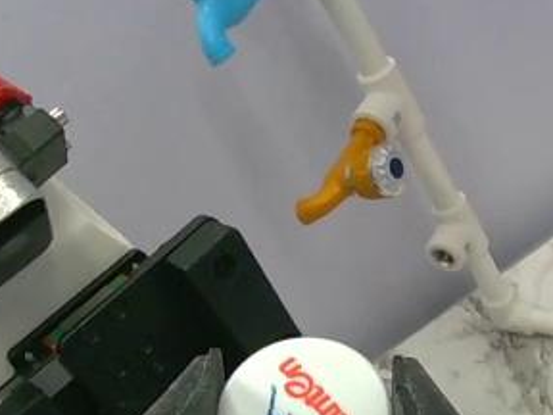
How far does the camera sit from the spot at (164,181)? [centimeters] Tell me briefly.
Estimated at 72.3cm.
How far does the camera sit from the spot at (523,162)? [centimeters] Tell me briefly.
Estimated at 83.9cm.
How far does the camera sit from the spot at (8,235)? [centimeters] Tell me briefly.
Estimated at 19.0cm.
How far does the camera sit from the spot at (47,83)? [centimeters] Tell me briefly.
Estimated at 66.2cm.
How far does the camera sit from the spot at (425,339)? [centimeters] Tell me briefly.
Estimated at 82.3cm.
How far does the camera sit from the spot at (162,35)? [centimeters] Tell me briefly.
Estimated at 67.4cm.
please estimate depth for the spot at (22,118)
[centimeters] Tell me briefly.
Roughly 20.7cm.
What's the as-the-crow-flies distance from the spot at (164,181) to the spot at (47,83)? [centimeters] Tell me briefly.
About 13.3cm.
